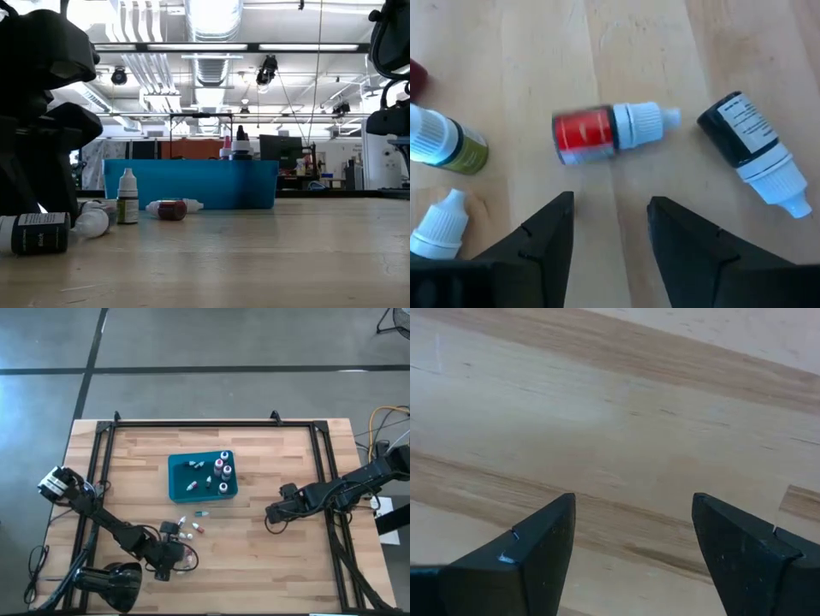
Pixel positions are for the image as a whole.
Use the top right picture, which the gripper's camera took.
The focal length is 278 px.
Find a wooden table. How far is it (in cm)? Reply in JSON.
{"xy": [526, 51], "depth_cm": 13.7}
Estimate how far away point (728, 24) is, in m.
0.13
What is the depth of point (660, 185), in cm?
11.8
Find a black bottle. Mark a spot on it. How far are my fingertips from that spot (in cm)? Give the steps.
Where the fingertips would meet: at (614, 205), depth ≈ 11.0 cm
Black bottle: at (750, 147), depth ≈ 9.8 cm
Forward = object depth − fingertip depth = 9.8 − 11.0 = -1.2 cm
Right of the fingertips ≈ 4.8 cm
Down from the fingertips ≈ -2.2 cm
Distance = √(forward² + right² + down²) = √((-1.2)² + 4.8² + (-2.2)²) = 5.4 cm
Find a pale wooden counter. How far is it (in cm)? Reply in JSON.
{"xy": [655, 34], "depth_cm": 13.5}
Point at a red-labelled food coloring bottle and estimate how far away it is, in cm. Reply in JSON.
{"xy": [607, 132], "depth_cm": 10.3}
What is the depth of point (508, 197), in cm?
12.1
